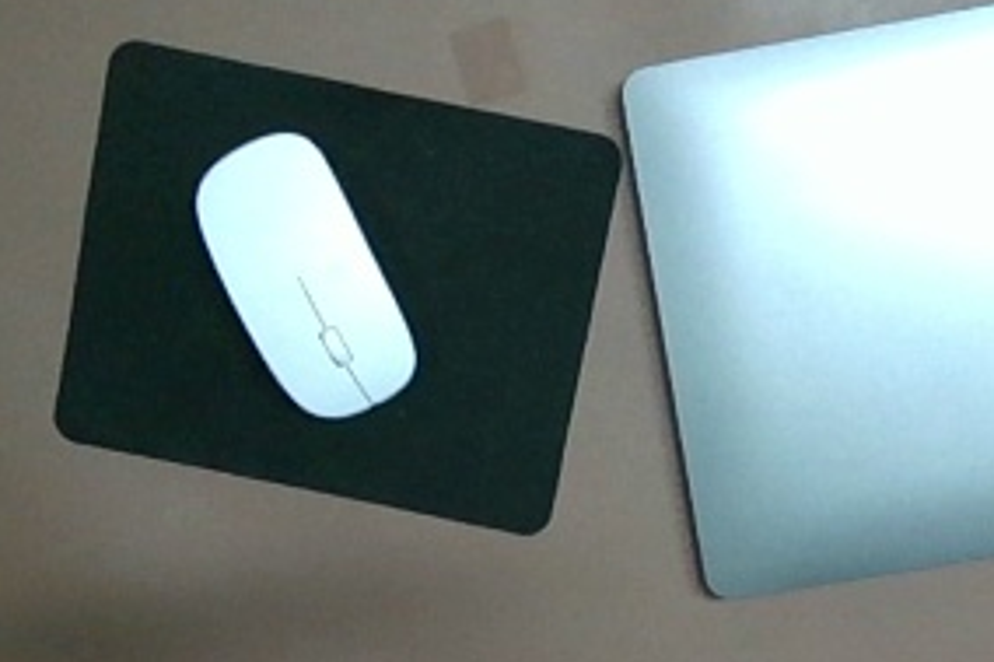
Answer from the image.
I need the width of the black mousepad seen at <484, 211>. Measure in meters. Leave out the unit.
0.205
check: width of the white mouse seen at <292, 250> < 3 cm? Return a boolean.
False
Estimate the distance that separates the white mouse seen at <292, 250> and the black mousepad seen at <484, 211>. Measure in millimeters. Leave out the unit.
76
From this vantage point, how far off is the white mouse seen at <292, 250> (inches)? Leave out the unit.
20.4
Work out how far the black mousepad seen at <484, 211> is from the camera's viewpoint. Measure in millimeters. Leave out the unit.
535
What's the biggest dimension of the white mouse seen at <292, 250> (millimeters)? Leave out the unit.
111
